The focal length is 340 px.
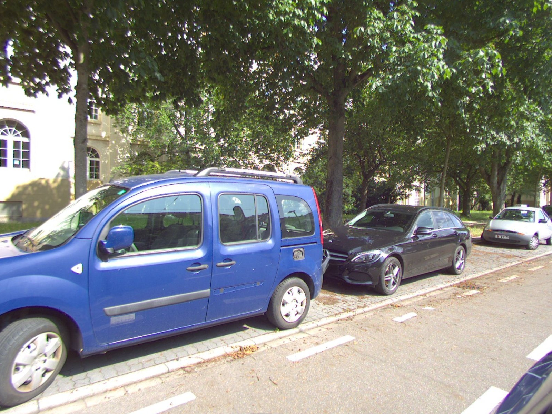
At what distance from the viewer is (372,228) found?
6.74 meters

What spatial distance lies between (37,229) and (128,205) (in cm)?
112

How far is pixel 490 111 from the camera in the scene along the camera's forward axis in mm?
11356

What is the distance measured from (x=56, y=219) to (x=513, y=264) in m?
10.3

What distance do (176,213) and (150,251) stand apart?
0.62 metres

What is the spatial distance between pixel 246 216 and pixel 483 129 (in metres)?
12.6

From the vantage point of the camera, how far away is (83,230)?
2.73 m

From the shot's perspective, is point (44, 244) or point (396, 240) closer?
point (44, 244)

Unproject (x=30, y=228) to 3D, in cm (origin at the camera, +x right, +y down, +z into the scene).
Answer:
(-259, 22, 351)

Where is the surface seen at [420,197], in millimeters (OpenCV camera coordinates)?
(20503, -1349, 49789)

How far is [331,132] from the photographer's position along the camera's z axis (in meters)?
11.3

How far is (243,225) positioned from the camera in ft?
14.9

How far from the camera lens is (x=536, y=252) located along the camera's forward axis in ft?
36.9

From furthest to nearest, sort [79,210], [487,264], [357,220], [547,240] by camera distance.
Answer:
[547,240], [487,264], [357,220], [79,210]

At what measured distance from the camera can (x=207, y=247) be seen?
16.6 ft

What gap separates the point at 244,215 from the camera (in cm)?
558

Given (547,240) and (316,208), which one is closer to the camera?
(316,208)

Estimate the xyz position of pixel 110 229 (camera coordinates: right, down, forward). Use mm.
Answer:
(-1375, 179, 2785)

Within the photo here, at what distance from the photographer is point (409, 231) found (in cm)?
642

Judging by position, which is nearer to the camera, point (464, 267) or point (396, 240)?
point (396, 240)

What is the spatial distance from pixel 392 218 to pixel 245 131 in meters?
14.3

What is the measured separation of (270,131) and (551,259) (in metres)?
10.7

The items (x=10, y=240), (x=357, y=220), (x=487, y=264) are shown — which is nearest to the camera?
(x=10, y=240)
